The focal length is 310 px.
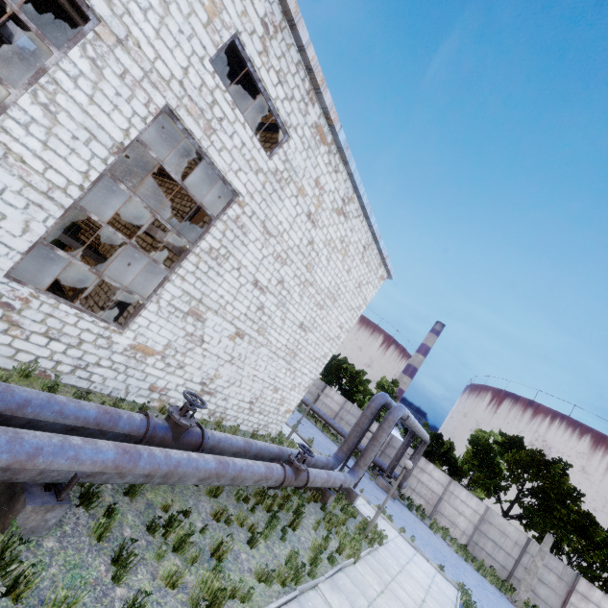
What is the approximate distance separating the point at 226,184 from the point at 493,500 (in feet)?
301

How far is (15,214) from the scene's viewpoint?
603 centimetres

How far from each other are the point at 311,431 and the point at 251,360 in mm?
15433

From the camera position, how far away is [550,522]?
23.7m

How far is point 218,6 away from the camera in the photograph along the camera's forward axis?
7.00 meters

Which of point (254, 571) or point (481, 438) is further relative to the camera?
point (481, 438)

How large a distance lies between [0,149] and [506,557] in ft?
112

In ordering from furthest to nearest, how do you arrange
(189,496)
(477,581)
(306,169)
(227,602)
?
(477,581) > (306,169) > (189,496) > (227,602)

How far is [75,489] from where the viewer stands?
17.4 ft

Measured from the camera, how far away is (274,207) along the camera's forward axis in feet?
33.9

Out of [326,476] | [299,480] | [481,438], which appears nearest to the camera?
[299,480]

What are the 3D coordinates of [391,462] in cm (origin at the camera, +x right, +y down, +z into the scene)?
(690, 1255, 2438)

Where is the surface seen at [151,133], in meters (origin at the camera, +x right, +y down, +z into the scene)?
(-9.26, -10.30, 18.57)

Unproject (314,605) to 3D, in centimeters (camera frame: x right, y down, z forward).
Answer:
(22, 658, 672)

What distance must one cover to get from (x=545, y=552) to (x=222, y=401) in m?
22.4

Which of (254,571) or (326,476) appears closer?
(254,571)

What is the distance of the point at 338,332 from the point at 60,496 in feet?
44.4

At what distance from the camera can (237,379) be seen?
1247 centimetres

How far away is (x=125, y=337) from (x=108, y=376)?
122 centimetres

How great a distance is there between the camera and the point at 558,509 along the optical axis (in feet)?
75.5

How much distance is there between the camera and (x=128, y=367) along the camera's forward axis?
8951mm

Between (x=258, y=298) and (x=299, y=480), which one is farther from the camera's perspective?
(x=258, y=298)

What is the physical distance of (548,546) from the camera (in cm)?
1906
